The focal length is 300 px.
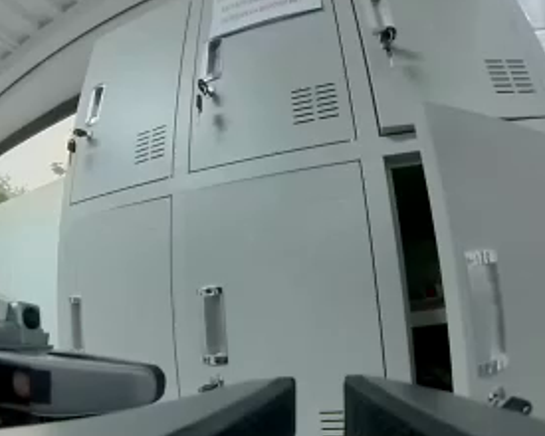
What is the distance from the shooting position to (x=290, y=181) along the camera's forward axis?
1.339 ft

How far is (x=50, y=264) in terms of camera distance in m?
1.668

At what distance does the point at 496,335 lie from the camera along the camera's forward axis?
200 mm

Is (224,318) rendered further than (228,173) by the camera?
No

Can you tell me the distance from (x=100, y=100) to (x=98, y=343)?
19.40 inches

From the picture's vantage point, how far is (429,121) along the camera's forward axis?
248 mm

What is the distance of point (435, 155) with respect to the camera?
240 millimetres

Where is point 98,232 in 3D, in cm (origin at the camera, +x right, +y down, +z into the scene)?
(-31.5, 2.4, 51.1)

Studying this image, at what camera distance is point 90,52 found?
163.3cm

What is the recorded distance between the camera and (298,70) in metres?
0.446

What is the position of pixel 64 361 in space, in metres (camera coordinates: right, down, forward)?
(-0.120, 0.079, 0.145)

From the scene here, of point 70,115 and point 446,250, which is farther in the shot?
point 70,115

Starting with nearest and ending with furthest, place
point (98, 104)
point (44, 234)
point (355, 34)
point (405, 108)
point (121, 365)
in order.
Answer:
point (121, 365), point (405, 108), point (355, 34), point (98, 104), point (44, 234)

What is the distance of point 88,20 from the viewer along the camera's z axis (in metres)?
1.461

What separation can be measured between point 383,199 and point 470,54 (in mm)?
265

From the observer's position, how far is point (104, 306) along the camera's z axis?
47.2 centimetres

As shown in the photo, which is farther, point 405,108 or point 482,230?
point 405,108

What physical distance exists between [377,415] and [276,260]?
30.2 cm

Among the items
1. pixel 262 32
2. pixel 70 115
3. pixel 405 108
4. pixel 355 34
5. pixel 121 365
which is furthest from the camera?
pixel 70 115

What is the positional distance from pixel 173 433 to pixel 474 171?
0.978 ft

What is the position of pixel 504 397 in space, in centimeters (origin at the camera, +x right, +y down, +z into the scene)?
(19.2, 15.2, 18.2)

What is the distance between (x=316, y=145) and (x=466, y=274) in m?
0.264

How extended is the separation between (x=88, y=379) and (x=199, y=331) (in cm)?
27.1
